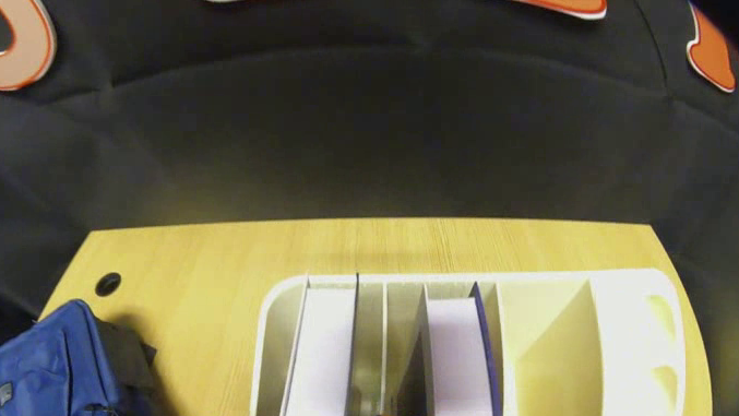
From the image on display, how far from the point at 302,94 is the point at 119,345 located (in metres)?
0.37

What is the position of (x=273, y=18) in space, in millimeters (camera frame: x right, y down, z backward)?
(-71, -202, -272)

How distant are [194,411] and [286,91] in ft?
1.42

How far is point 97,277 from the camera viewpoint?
46.4 centimetres

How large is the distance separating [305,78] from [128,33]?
0.628ft

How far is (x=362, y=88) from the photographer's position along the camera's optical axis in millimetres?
349

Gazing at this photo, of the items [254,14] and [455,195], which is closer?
[254,14]

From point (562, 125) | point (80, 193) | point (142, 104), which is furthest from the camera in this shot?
point (80, 193)

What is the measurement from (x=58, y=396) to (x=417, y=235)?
0.53 meters

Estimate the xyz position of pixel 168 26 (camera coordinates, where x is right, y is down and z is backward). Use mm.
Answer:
(-171, -213, -260)

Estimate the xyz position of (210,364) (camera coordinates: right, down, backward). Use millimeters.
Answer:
(-196, 221, -368)

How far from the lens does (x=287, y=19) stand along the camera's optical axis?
0.27m

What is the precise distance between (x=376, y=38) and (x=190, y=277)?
0.45 m

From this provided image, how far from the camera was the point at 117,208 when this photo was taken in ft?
1.63

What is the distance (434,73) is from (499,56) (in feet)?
0.24

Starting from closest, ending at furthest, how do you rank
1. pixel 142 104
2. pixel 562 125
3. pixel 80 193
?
pixel 142 104
pixel 562 125
pixel 80 193

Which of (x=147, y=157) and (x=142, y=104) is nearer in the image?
(x=142, y=104)

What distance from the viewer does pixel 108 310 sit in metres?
0.42

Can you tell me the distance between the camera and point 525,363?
0.33 metres

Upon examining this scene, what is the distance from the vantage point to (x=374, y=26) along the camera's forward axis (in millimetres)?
287

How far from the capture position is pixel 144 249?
51.4 cm

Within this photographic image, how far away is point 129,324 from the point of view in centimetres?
40.2

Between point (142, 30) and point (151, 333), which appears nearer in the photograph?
point (142, 30)
